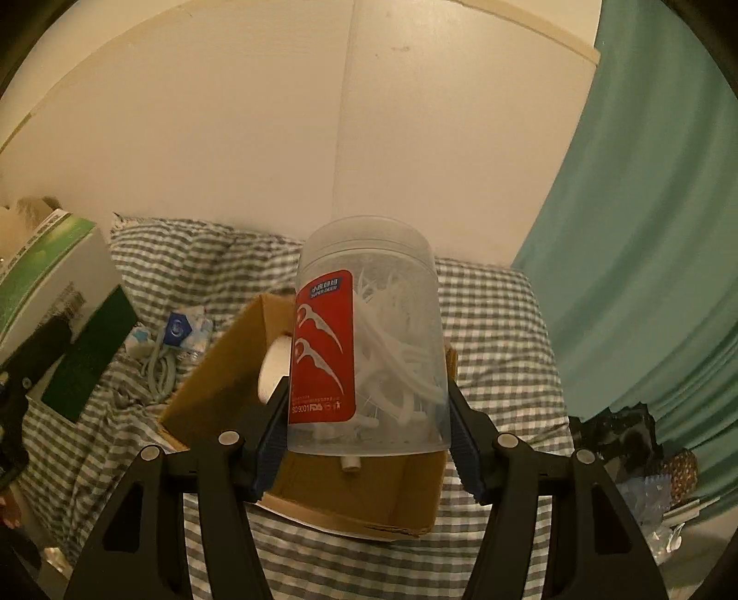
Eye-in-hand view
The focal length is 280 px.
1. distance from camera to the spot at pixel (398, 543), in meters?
About 0.199 m.
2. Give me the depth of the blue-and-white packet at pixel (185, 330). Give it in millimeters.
About 339 mm.
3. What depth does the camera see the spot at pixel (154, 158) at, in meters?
About 0.355 m.
